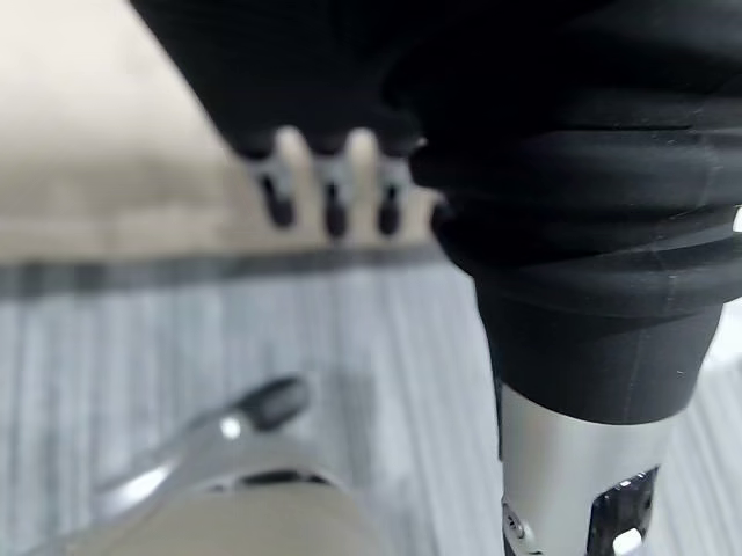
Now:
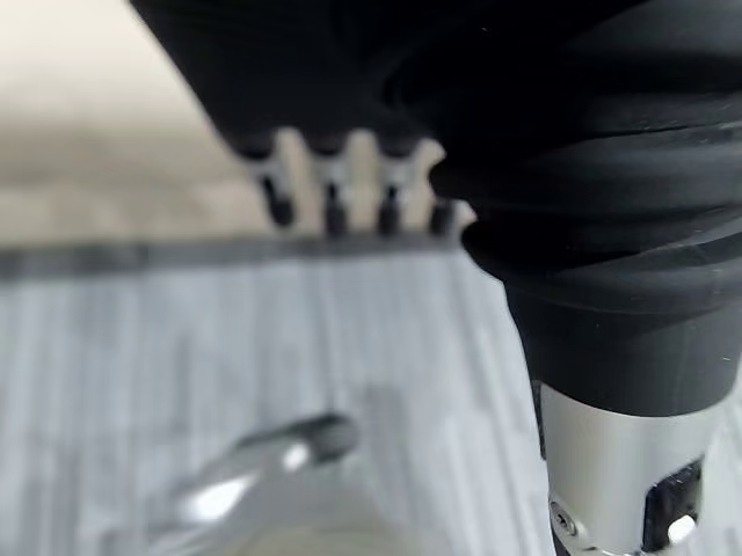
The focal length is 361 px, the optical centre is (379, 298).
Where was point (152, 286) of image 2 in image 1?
[235, 301]
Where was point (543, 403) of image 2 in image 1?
on the gripper
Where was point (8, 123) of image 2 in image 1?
[136, 149]
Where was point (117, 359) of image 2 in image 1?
[210, 374]
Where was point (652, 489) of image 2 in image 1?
on the gripper
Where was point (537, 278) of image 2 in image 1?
on the gripper
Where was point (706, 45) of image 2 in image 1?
on the gripper
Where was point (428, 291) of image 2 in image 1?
hidden
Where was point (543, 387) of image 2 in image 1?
on the gripper
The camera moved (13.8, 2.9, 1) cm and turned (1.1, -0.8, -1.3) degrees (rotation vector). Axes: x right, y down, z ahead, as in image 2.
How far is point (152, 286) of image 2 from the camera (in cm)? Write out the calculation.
Same point in image 1: (235, 301)
Lens distortion: small
Without the rotation = (235, 301) rotated by (-1.1, 0.8, 1.3) degrees = (241, 305)
Disparity in x = 241 - 152 = 89 px
Pixels from centre = 241 - 379 = -138 px
Depth = (focal length * move right - pixels from centre * move ahead) / disparity = (361 * 13.8 - (-138) * 1) / 89 = (4981.8 - (-138)) / 89 = 5119.8 / 89 = 57.5 cm
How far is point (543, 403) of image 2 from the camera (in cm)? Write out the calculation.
Same point in image 1: it moves with the camera, so can't triangulate
Depth by eye ≈ 11.2 cm
